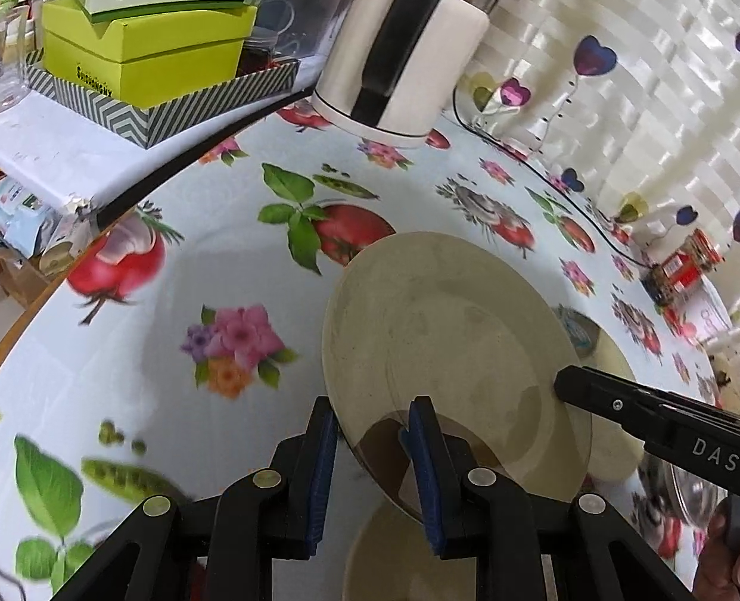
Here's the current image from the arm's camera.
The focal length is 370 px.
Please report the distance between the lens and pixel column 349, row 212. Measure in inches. 10.6
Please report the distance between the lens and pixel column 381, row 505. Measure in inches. 5.7
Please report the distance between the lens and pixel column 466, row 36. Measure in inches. 11.0
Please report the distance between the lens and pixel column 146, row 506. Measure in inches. 2.4
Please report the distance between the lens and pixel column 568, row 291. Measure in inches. 13.1
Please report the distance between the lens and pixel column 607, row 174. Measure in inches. 19.0
